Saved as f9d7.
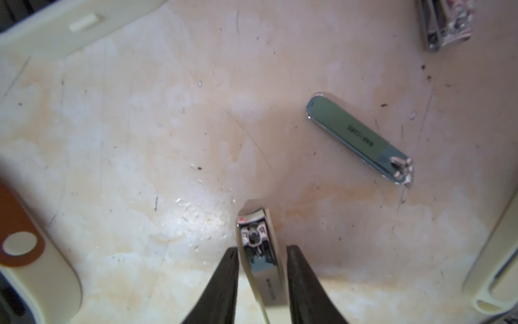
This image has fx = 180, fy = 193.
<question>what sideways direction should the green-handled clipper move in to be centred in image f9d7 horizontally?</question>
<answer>left</answer>
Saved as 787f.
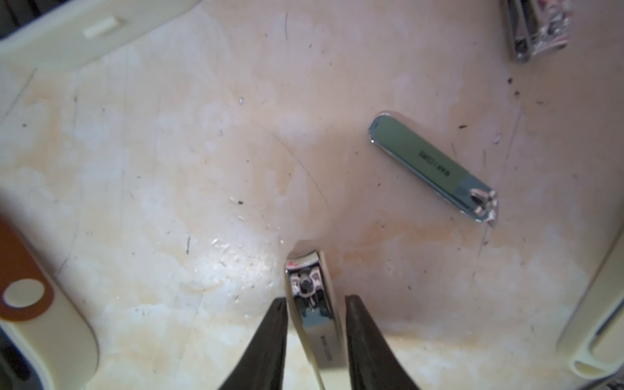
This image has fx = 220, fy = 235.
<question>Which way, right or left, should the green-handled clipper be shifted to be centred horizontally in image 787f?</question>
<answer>left</answer>
